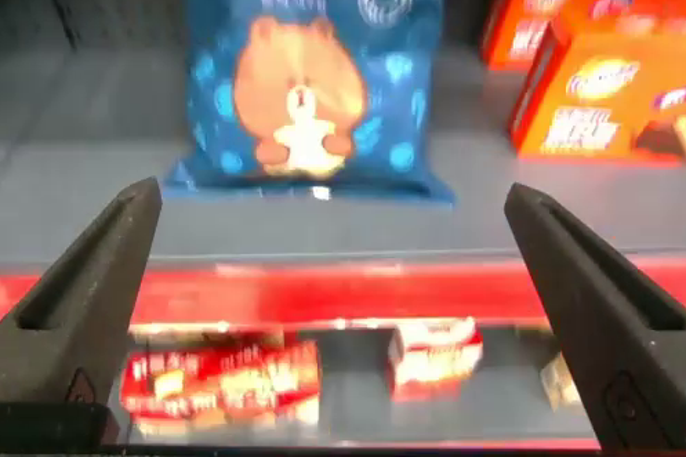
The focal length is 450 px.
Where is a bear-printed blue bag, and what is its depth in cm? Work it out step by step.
Position in the image: (316, 29)
Endpoints: (188, 80), (429, 80)
Size in pixels = 429 - 188 = 241 px
Actual size ≈ 15.4 cm
Depth = focal length * actual size / size in pixels = 450 * 15.4 / 241 = 28.8 cm
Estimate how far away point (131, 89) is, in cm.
42.3
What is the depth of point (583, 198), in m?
0.319
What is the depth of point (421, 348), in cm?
53.6
